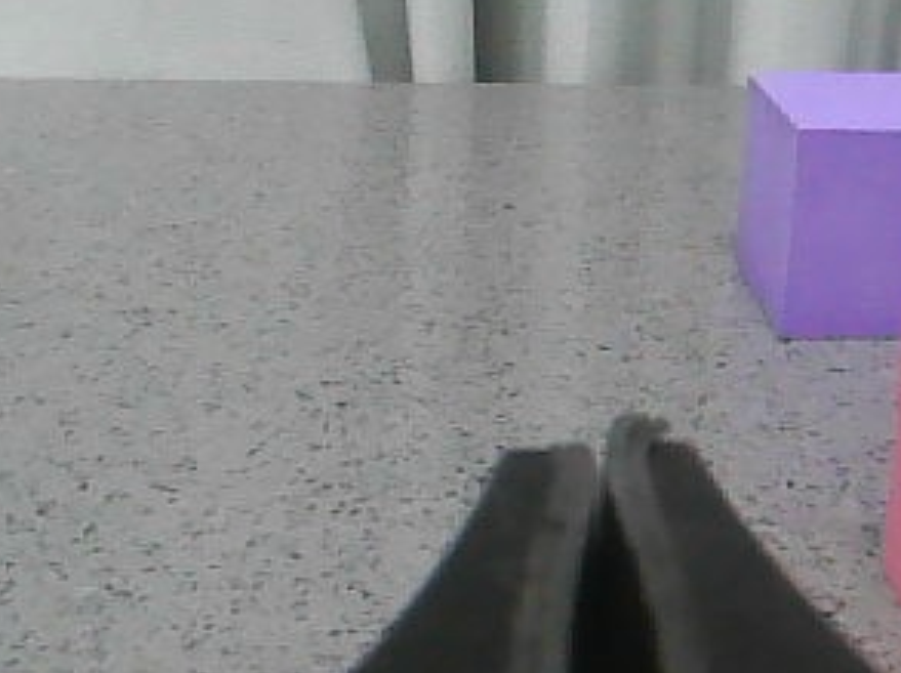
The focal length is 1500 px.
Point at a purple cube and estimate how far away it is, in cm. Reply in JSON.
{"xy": [881, 170], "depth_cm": 39.2}
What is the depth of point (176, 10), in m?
0.635
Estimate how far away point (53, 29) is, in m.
0.633
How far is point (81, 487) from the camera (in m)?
0.322
